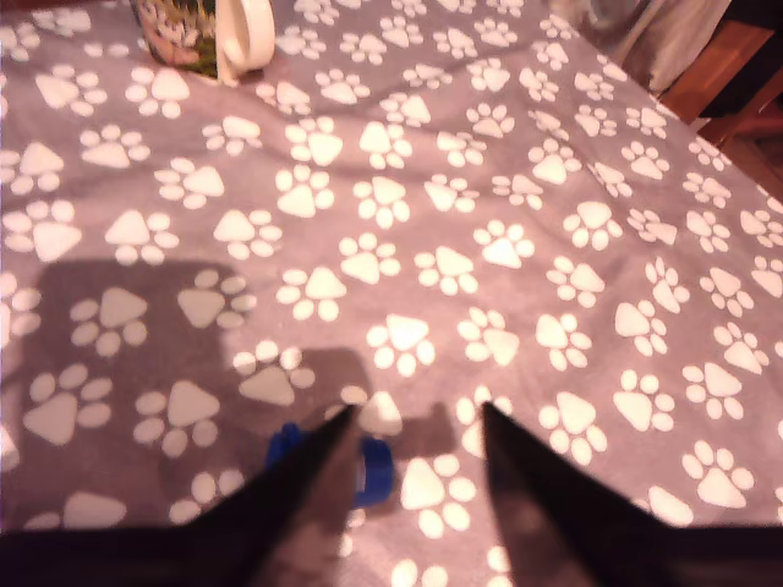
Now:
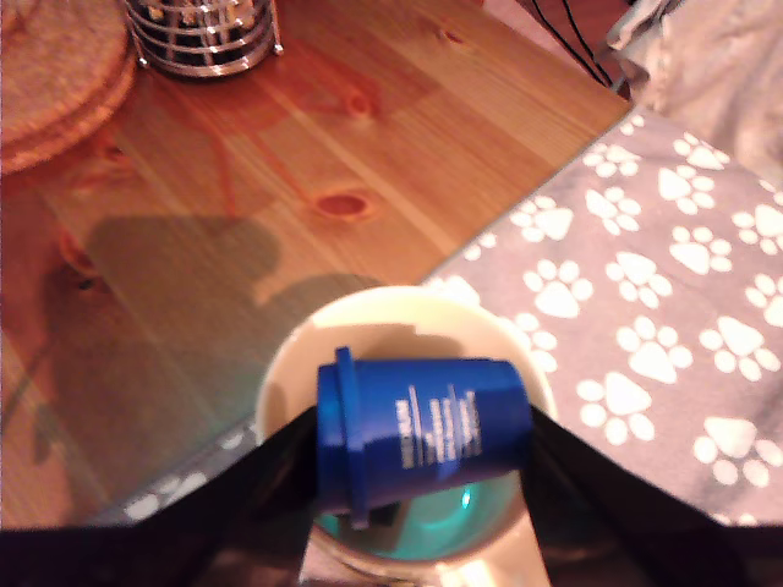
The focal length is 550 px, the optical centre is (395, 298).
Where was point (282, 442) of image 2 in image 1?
on the gripper
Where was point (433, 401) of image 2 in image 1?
out of view
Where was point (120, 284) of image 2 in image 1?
out of view
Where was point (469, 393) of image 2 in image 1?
out of view
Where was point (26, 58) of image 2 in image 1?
out of view
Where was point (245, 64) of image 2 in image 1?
out of view
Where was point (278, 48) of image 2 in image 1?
out of view
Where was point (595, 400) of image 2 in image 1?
[351, 42]
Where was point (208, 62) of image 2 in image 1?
out of view
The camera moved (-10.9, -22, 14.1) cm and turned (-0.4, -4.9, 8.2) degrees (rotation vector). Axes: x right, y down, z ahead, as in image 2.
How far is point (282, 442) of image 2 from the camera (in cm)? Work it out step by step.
Match in image 1: it moves with the camera, so can't triangulate
Estimated depth: about 10.7 cm
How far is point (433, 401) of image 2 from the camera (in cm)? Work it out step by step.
Match in image 1: out of view, so can't triangulate
Estimated depth: about 10.6 cm
